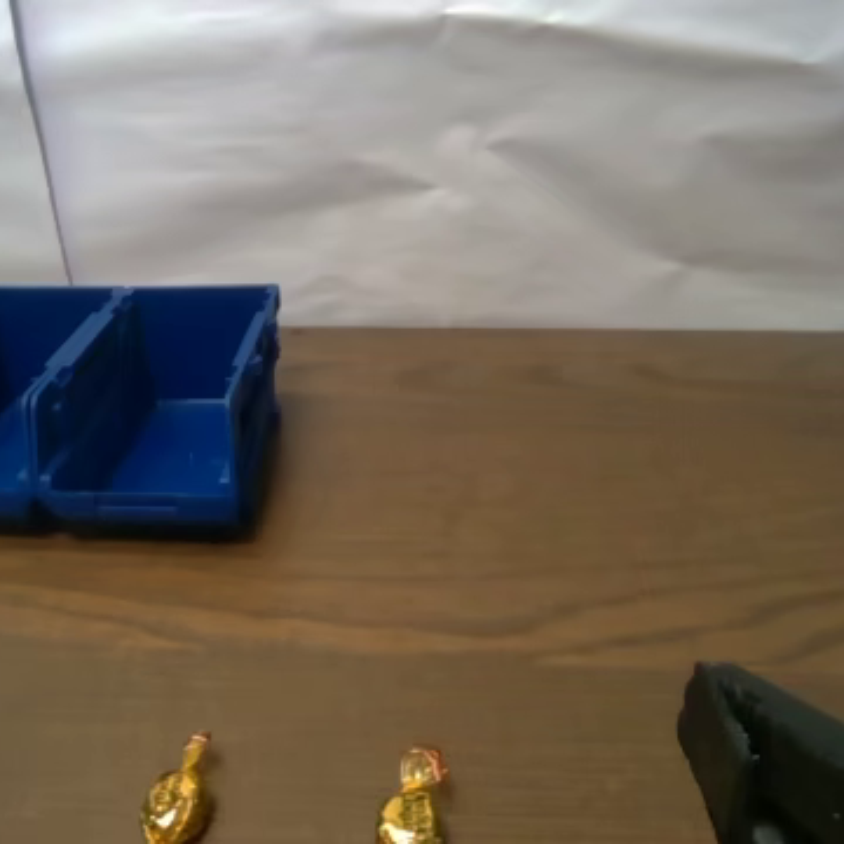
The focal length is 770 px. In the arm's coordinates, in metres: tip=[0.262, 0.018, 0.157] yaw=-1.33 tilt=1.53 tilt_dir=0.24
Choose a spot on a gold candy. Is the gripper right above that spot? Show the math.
Gold candy: pixel (179, 800)
Going straight down, the gripper lands: below the image
Offset right in the image ~ -0.059 m
Offset up in the image ~ 0.086 m
Image right, in the arm's axes = (cos(yaw), sin(yaw)) = (cos(-1.33), sin(-1.33)) = (0.238, -0.971)
Image up, in the arm's axes = (-sin(yaw), cos(yaw)) = (0.971, 0.238)
Move = offset right * image right + offset up * image up = -0.059 * (0.238, -0.971) + 0.086 * (0.971, 0.238) = (0.069, 0.078) m
Target = tip + move = (0.262, 0.018) + (0.069, 0.078) = (0.331, 0.096) m
Length of the move = sqrt(0.069**2 + 0.078**2) = 0.104 m
Lined up (within 0.02 m)? 0.104 >= 0.02, so no
